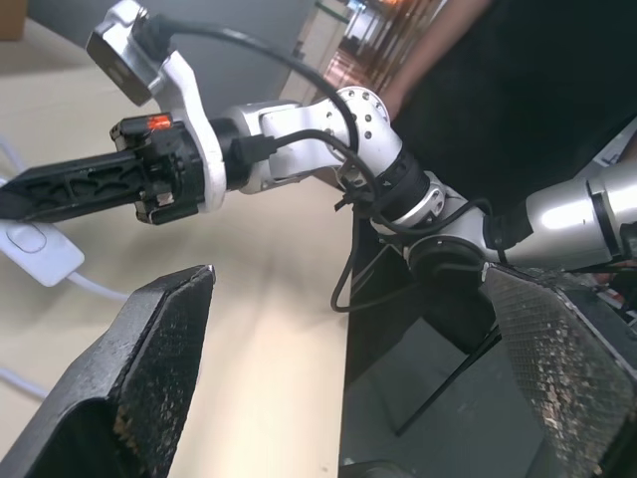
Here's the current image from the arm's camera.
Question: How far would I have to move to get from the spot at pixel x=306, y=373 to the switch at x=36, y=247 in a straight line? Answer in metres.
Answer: Approximately 0.196 metres.

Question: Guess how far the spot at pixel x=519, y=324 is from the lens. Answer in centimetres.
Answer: Somewhere near 8.6 centimetres.

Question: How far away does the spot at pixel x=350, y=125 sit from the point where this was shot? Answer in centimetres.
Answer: I'd estimate 26.6 centimetres.

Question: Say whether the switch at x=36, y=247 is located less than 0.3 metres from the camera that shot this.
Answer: yes

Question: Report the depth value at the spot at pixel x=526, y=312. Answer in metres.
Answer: The depth is 0.083 metres.

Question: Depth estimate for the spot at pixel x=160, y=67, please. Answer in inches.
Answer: Estimated at 8.5 inches.

